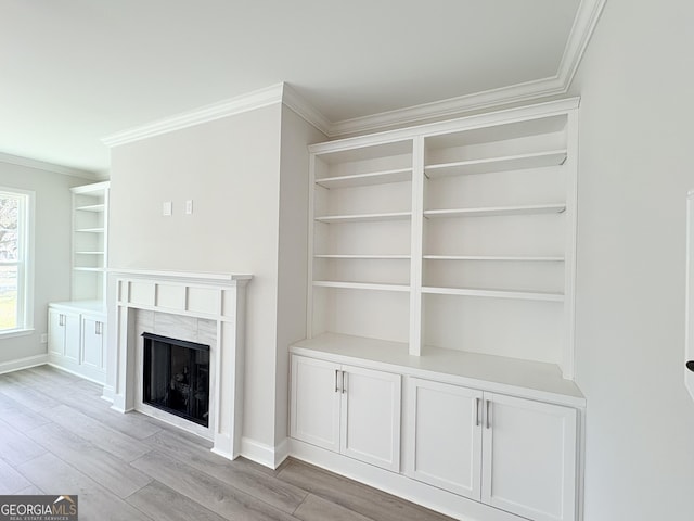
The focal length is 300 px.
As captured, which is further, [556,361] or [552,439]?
[556,361]

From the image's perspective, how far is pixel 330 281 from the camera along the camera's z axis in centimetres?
264

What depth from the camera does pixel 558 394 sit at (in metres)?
1.59

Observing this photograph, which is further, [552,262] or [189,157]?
[189,157]

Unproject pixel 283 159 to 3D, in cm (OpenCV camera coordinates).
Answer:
(-48, -76, 225)

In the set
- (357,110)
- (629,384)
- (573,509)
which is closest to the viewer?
(629,384)

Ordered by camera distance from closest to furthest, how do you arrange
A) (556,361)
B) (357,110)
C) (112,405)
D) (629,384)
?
(629,384)
(556,361)
(357,110)
(112,405)

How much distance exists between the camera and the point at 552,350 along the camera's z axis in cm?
209

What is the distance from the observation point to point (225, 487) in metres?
1.97

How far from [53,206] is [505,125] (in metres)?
5.56

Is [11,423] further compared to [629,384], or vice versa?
[11,423]

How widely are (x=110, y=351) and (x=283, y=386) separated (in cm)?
219

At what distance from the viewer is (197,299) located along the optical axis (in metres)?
2.44

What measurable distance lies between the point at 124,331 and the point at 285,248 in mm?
1970

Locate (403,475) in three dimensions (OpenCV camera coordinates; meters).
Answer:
(0.37, 1.41, 1.95)

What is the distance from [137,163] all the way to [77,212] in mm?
2334

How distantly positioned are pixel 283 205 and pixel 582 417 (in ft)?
7.26

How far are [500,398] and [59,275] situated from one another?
18.3ft

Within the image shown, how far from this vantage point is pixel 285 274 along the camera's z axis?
2.29 metres

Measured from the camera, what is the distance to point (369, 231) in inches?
105

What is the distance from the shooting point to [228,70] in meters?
2.01

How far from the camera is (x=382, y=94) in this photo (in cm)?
226

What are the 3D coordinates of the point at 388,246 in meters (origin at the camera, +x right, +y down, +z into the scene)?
(0.36, -0.12, 2.60)
